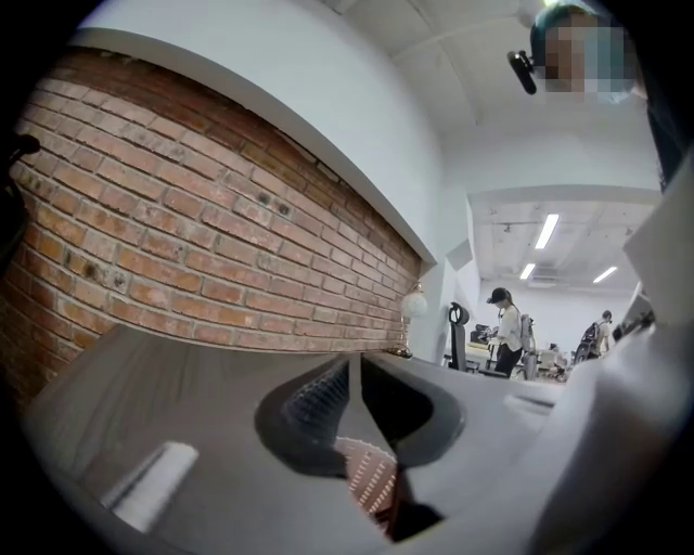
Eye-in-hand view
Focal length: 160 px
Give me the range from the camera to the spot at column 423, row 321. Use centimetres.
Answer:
around 107.0 cm
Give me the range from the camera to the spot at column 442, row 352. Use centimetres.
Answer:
around 110.4 cm
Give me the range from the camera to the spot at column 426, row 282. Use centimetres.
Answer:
around 113.5 cm
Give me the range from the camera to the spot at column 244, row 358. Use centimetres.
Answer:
around 35.6 cm
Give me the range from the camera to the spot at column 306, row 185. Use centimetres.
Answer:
around 52.0 cm
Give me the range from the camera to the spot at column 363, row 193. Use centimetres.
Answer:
around 62.6 cm
